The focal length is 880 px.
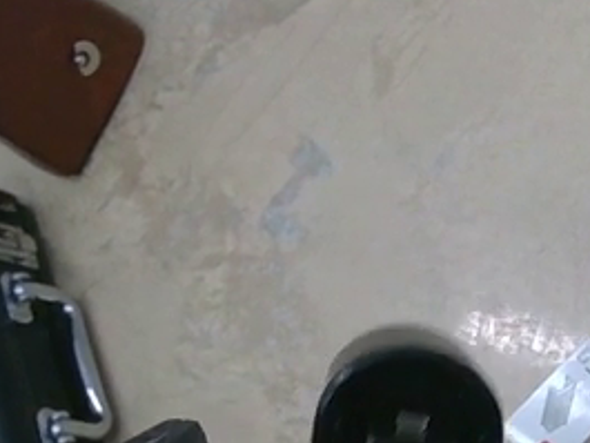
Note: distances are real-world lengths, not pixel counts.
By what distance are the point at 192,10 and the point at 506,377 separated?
323 mm

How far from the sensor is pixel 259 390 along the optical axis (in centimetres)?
45.3

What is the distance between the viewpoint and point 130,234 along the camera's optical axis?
0.552 metres

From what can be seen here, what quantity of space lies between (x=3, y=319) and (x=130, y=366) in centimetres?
7.3

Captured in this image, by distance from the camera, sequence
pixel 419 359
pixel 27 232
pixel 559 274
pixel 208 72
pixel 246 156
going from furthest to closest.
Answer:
pixel 27 232
pixel 208 72
pixel 246 156
pixel 559 274
pixel 419 359

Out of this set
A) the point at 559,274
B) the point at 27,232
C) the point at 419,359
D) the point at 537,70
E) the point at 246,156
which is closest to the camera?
the point at 419,359

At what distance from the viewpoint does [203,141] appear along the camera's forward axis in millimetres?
535

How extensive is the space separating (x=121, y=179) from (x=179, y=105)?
0.059m

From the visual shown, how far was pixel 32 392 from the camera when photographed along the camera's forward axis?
1.627 ft

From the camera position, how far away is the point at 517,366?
14.39 inches

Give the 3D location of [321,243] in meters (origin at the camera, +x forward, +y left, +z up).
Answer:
(0.456, -0.014, -0.012)

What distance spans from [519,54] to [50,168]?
312mm

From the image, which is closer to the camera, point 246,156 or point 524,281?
point 524,281

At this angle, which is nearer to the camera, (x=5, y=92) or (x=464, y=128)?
(x=464, y=128)

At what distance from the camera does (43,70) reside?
560mm

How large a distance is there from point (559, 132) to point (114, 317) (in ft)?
0.941

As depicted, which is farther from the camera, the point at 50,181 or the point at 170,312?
the point at 50,181

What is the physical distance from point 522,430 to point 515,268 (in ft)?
0.251

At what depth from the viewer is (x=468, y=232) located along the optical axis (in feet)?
1.319

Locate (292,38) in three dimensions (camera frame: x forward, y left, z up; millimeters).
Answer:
(514, -1, 101)

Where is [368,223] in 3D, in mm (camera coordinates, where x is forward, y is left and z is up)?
(441, -37, -1)

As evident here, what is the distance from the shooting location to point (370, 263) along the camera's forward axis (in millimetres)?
432

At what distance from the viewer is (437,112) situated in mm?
435
